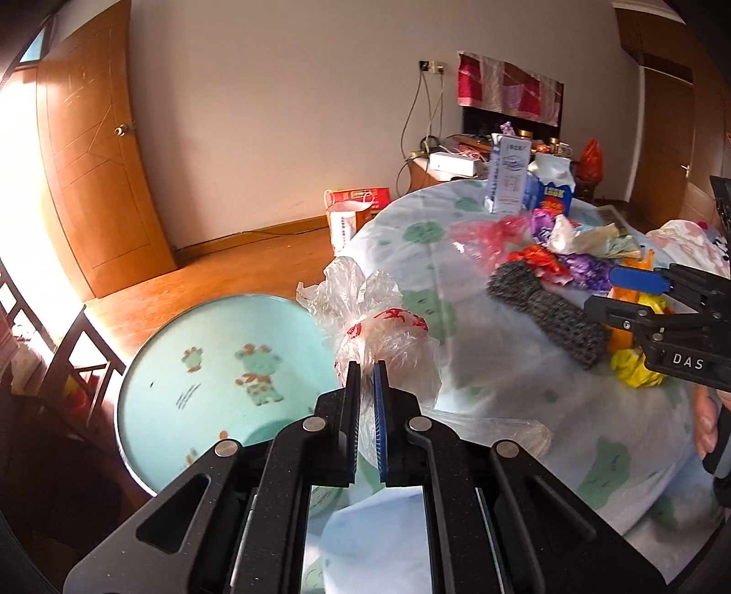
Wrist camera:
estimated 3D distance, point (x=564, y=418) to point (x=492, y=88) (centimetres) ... 188
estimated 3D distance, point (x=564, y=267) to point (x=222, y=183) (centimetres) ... 171
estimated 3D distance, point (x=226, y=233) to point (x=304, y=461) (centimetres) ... 184
